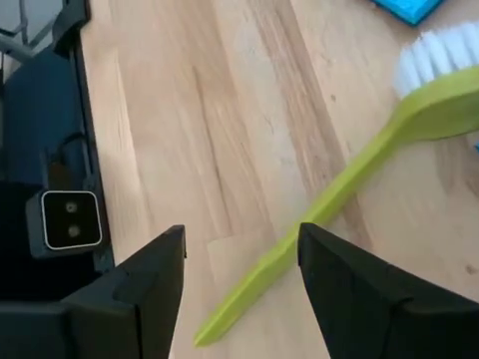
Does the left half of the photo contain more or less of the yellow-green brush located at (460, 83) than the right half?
less

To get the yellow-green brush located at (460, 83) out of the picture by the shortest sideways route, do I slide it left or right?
right

